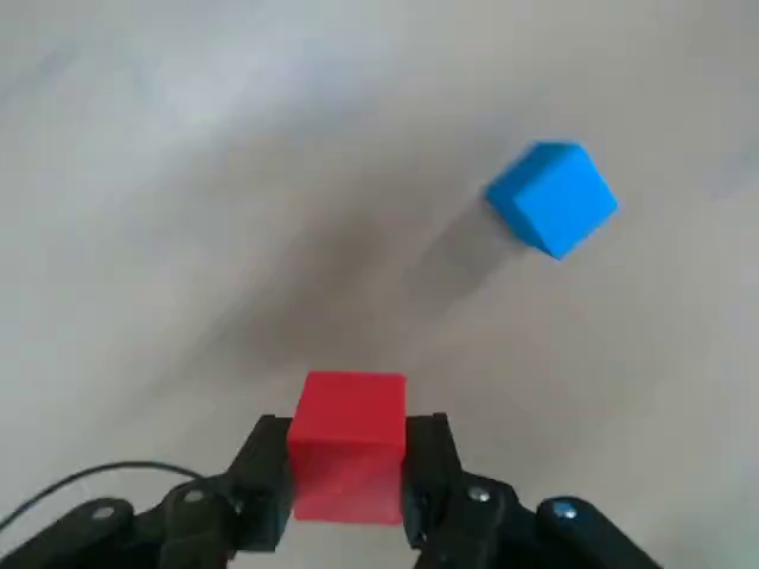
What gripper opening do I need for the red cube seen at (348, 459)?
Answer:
3.0 cm.
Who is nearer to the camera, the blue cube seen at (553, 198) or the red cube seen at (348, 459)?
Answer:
The red cube.
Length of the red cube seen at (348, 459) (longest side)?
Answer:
4.3 cm.
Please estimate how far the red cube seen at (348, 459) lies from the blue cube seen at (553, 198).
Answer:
13.3 cm.
